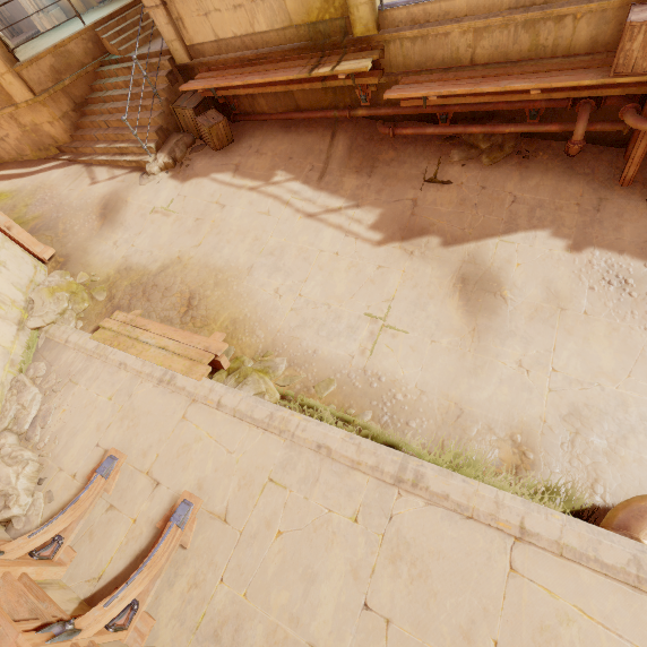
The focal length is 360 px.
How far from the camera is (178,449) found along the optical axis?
4847mm

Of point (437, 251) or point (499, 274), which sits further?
point (437, 251)

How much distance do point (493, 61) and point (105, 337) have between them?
8.22 m

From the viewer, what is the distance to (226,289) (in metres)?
6.89

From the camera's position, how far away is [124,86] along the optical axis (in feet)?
30.7

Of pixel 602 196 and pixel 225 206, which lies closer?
pixel 602 196

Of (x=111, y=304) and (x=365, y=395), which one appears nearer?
(x=365, y=395)

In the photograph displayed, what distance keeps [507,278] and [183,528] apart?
590 cm

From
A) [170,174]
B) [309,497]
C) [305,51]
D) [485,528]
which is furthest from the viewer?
[170,174]

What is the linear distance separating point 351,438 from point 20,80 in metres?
11.9

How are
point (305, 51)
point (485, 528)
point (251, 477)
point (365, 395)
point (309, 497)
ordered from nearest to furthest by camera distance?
1. point (485, 528)
2. point (309, 497)
3. point (251, 477)
4. point (365, 395)
5. point (305, 51)

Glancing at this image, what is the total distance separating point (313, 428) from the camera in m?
4.44

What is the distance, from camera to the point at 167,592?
13.0 feet

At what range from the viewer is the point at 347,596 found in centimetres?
350

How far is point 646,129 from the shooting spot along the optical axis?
5.16 meters

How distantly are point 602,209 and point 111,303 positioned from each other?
30.3 feet

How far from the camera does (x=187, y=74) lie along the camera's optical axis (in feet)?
28.7

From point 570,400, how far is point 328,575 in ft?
12.9

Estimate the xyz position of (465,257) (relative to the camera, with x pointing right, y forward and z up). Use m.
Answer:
(2.53, 6.39, 1.19)

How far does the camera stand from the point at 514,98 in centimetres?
602

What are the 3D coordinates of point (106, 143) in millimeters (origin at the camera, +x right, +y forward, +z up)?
(-5785, 9560, 4836)

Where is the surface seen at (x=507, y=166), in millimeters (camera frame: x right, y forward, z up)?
(3503, 6757, 2994)

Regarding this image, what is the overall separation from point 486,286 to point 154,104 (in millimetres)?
8731
